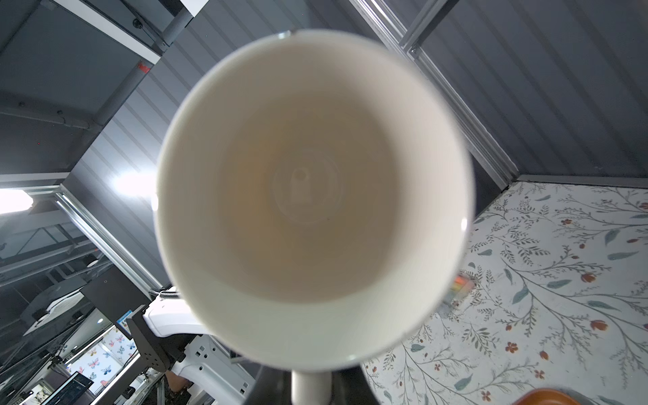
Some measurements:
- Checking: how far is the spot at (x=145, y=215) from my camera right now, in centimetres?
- 71 cm
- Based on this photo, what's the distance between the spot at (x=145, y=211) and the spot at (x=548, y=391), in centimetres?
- 94 cm
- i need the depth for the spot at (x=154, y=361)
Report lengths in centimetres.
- 40 cm
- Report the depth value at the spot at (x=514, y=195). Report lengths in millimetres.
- 575 mm
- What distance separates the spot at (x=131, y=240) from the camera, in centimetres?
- 73 cm
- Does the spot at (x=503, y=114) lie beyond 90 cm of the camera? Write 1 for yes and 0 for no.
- 0
